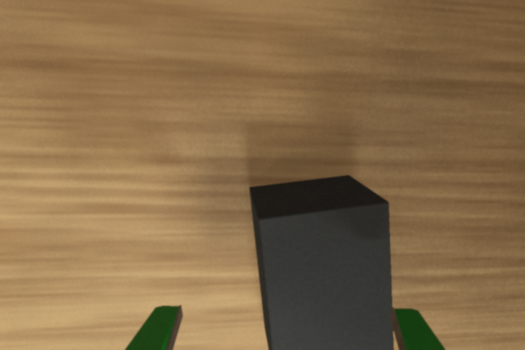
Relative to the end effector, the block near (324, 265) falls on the right.
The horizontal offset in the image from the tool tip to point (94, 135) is 8cm left.
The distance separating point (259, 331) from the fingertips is 9cm.
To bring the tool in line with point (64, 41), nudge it left.
